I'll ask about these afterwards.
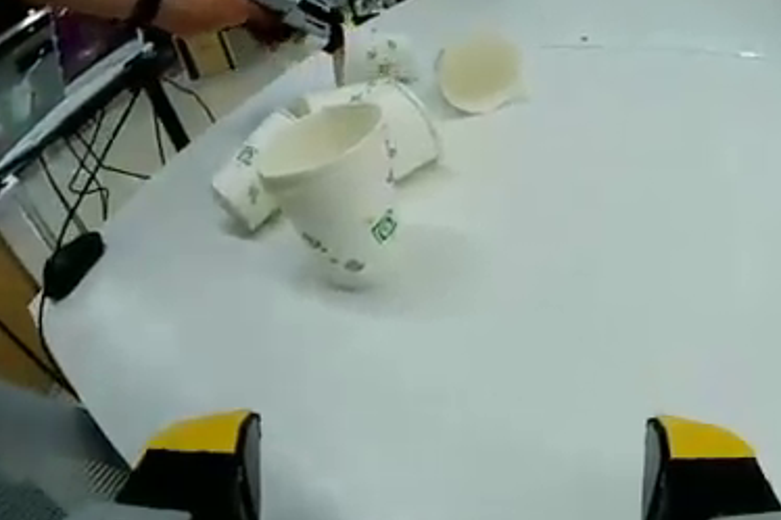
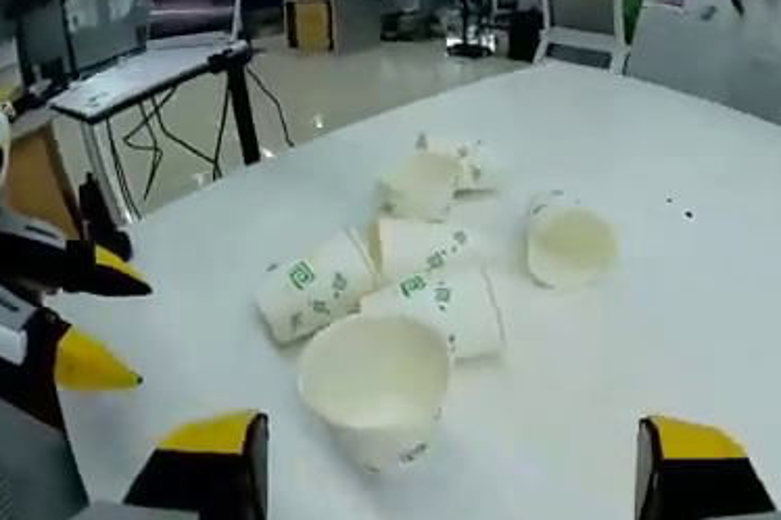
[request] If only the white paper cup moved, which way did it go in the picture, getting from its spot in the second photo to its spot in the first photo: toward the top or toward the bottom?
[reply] Toward the top.
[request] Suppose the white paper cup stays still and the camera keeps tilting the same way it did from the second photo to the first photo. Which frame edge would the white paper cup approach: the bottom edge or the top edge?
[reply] The top edge.
